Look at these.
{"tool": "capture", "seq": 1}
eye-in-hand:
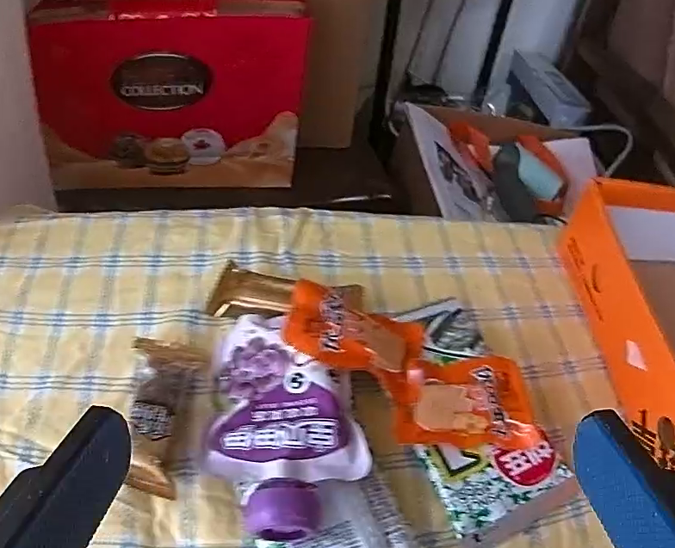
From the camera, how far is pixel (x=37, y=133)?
43.7 centimeters
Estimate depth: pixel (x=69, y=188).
60.9 centimeters
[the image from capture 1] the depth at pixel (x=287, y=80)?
56.4 centimeters
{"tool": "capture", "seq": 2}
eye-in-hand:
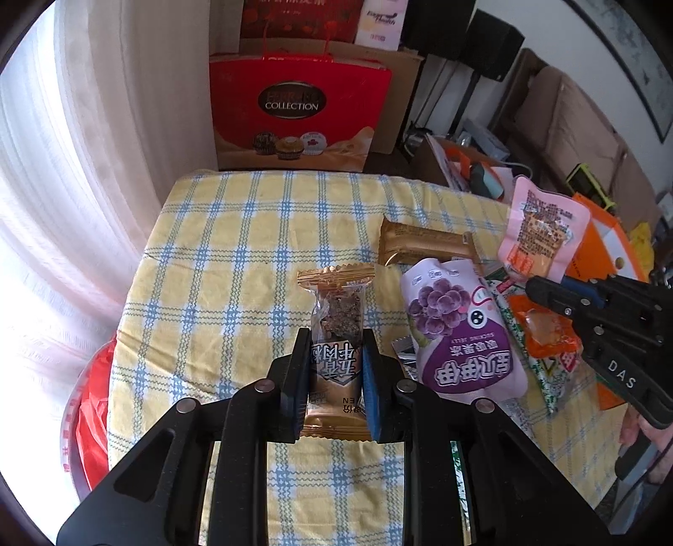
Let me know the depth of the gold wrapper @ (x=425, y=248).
17.1 centimeters
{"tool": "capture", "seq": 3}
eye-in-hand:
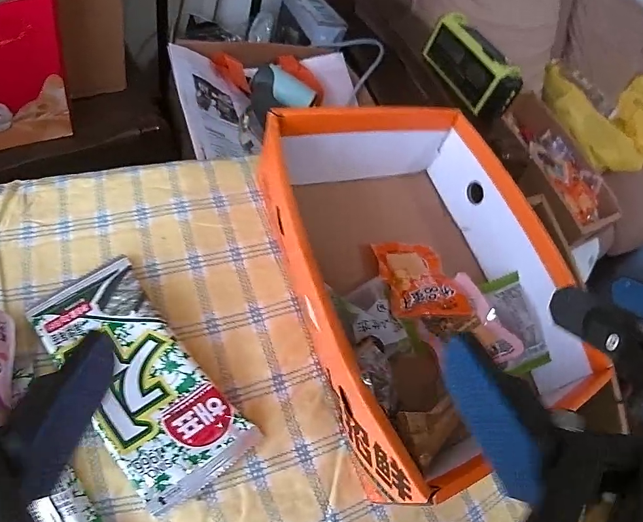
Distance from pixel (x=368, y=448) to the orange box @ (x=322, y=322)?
7.0 centimeters
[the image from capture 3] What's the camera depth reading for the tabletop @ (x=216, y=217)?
28.2 centimeters
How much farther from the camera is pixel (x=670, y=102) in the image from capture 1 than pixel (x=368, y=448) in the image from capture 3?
58.4 centimeters
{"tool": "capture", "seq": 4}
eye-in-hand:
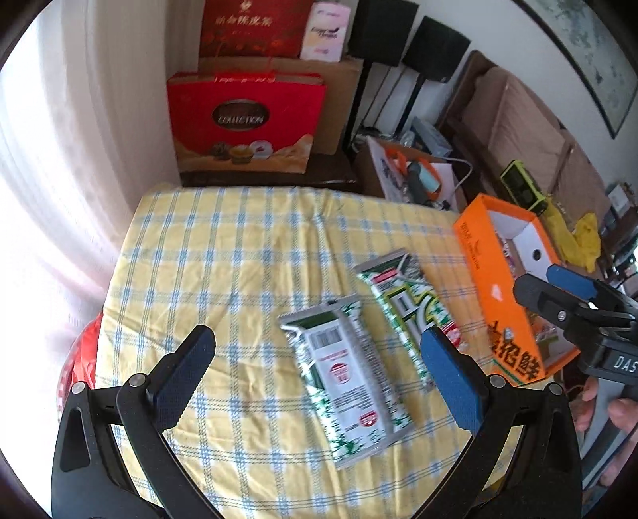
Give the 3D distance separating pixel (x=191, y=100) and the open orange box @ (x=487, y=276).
56.3 centimeters
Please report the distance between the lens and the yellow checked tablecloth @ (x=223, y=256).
23.0 centimeters
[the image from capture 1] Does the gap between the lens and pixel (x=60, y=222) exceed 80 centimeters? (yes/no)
no
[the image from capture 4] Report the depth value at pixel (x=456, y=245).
30.7 centimeters
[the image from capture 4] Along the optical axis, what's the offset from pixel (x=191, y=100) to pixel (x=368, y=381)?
-17.7 centimeters
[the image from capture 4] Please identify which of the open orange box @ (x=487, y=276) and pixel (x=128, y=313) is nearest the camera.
pixel (x=128, y=313)
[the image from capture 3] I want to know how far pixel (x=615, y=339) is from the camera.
12.3 centimeters
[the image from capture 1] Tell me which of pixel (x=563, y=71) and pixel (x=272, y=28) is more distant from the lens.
pixel (x=563, y=71)
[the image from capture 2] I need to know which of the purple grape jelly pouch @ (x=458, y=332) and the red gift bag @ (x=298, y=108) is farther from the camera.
the red gift bag
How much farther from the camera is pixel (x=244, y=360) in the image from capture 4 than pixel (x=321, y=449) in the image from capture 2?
7.2 centimeters
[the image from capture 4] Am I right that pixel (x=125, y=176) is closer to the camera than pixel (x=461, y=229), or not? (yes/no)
yes
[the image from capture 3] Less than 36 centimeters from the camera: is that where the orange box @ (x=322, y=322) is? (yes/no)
yes
